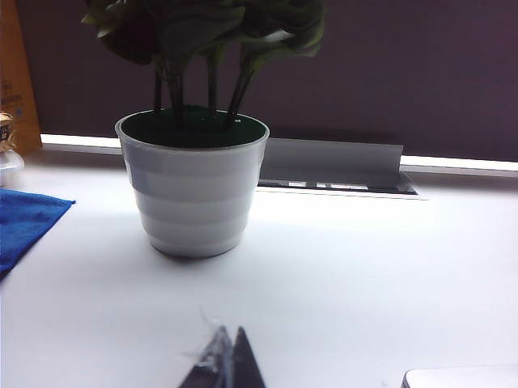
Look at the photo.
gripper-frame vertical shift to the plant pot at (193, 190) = Down by 8.6 centimeters
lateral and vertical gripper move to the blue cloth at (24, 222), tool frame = Left by 27.8 centimeters, down by 16.1 centimeters
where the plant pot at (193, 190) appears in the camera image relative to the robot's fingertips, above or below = Above
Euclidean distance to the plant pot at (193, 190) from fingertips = 26.5 centimeters
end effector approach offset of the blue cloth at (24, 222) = 29.8 centimeters
